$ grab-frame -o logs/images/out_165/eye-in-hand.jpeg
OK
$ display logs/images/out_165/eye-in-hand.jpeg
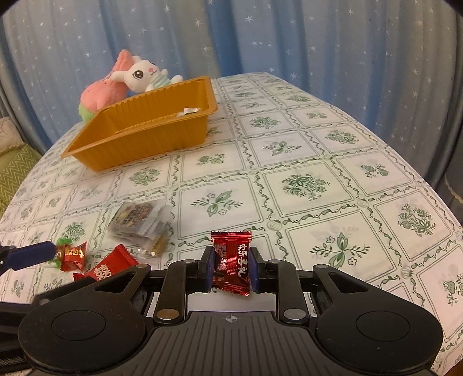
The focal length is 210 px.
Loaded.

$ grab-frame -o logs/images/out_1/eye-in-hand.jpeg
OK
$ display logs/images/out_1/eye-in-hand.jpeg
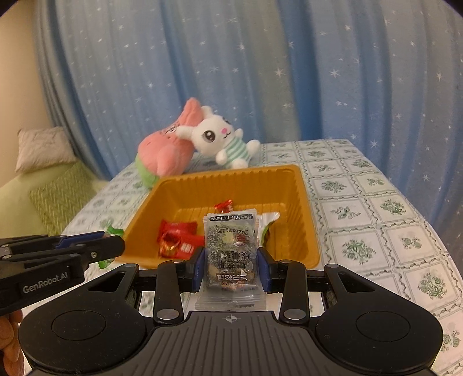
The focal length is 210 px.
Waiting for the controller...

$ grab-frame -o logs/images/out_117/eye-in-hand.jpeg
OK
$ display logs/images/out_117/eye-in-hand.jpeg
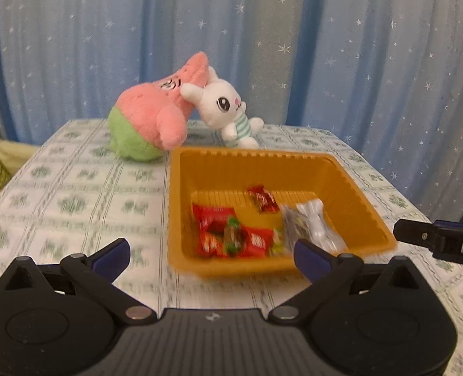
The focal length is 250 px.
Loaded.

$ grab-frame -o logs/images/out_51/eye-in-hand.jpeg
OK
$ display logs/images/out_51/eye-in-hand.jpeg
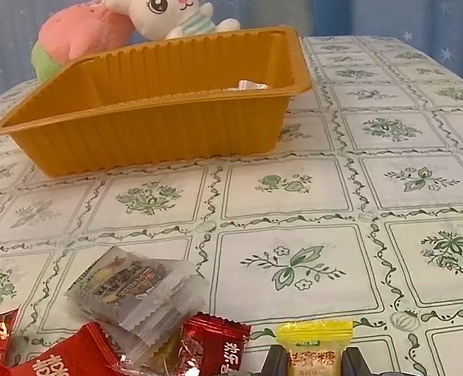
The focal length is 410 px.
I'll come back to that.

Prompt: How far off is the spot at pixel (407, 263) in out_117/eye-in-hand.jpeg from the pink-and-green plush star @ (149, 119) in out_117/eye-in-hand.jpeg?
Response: 0.40m

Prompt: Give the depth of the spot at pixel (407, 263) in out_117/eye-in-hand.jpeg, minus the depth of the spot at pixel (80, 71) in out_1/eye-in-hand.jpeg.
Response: -0.80m

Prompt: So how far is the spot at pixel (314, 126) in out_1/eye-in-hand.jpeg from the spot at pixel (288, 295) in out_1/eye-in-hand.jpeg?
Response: 0.73m

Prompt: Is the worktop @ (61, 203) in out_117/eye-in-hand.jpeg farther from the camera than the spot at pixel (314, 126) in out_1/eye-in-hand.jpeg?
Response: Nope

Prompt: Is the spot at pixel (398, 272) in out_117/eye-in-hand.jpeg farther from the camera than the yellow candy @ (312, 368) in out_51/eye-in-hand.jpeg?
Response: Nope

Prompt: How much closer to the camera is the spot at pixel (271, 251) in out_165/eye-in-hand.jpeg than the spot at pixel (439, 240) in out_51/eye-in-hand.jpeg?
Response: 0.04m

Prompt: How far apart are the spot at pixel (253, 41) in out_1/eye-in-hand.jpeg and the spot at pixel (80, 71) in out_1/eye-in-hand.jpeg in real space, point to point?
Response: 1.06m

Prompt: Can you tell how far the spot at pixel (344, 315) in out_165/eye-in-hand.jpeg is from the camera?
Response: 0.05m

